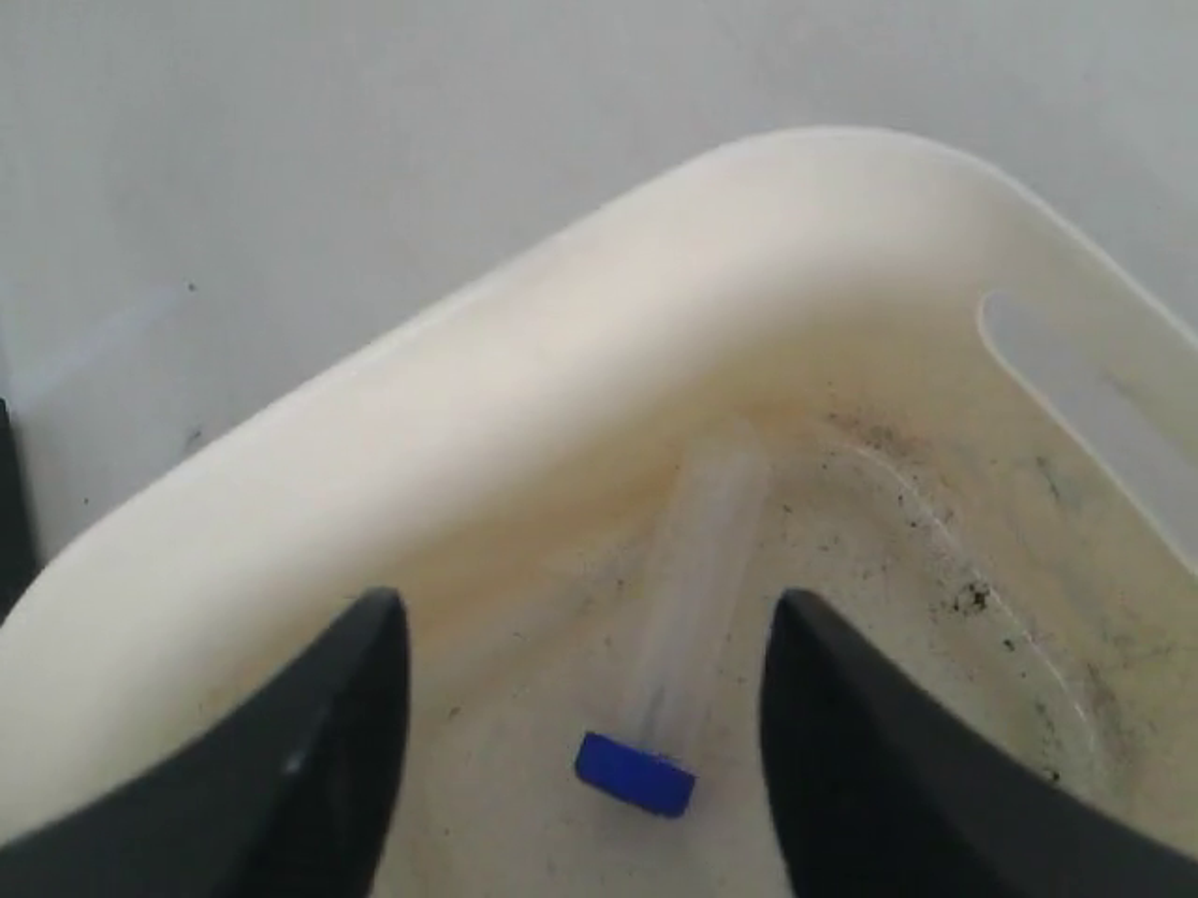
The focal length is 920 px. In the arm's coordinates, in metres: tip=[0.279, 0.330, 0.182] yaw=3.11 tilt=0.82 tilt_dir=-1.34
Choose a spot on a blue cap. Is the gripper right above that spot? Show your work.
Blue cap: pixel (637, 775)
Spot straight below the gripper: (739, 759)
Offset right in the image ≈ -0.031 m
Offset up in the image ≈ -0.005 m
Image right, in the arm's axes = (cos(yaw), sin(yaw)) = (cos(3.11), sin(3.11)) = (-1.000, 0.032)
Image up, in the arm's axes = (-sin(yaw), cos(yaw)) = (-0.032, -1.000)
Move = offset right × image right + offset up × image up = -0.031 × (-1.000, 0.032) + (-0.005) × (-0.032, -1.000) = (0.031, 0.004) m
New position = tip + move = (0.279, 0.330) + (0.031, 0.004) = (0.310, 0.334) m
Length of the move = √(0.031² + 0.004²) = 0.031 m
Lined up (within 0.02 m)? 0.031 ≥ 0.02, so no
